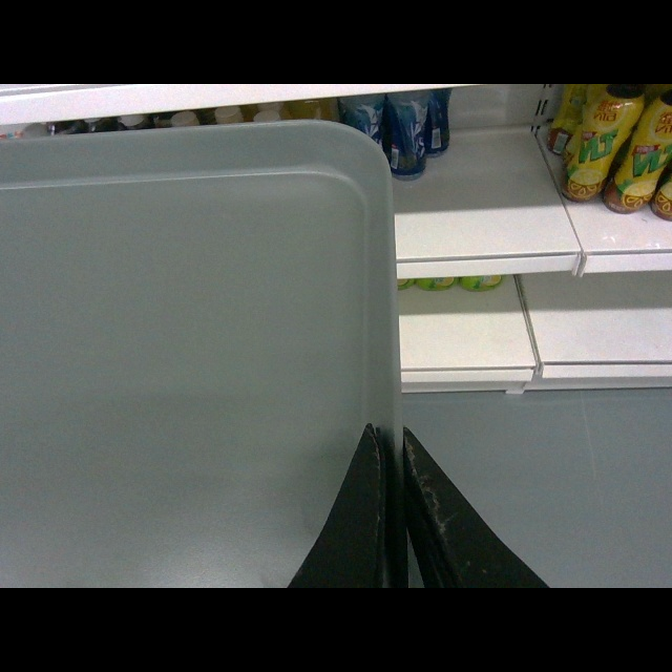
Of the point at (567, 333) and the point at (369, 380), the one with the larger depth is the point at (567, 333).
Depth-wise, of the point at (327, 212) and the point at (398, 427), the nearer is the point at (398, 427).
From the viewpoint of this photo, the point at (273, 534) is 9.5 cm away.
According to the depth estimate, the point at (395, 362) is 10.0 cm from the camera.
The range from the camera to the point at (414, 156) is 77.8 cm.
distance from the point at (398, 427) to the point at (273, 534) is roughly 3.8 cm
